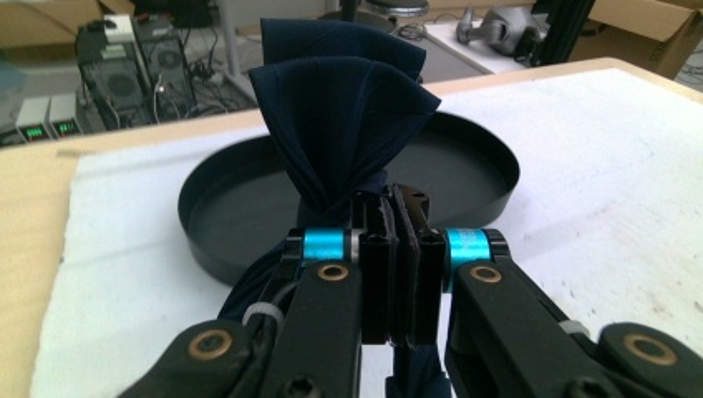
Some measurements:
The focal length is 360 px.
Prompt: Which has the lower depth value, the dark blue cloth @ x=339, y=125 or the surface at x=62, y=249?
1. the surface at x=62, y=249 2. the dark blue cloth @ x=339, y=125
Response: 2.

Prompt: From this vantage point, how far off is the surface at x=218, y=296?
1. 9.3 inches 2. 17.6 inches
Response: 1.

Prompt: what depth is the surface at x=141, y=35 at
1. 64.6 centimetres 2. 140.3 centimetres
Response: 2.

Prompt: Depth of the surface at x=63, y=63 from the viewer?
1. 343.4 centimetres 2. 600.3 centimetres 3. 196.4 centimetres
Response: 3.

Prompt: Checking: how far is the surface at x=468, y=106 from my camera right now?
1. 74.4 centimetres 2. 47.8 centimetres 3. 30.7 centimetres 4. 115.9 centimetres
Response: 2.

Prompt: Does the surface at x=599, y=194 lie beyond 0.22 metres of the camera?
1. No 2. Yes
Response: 2.

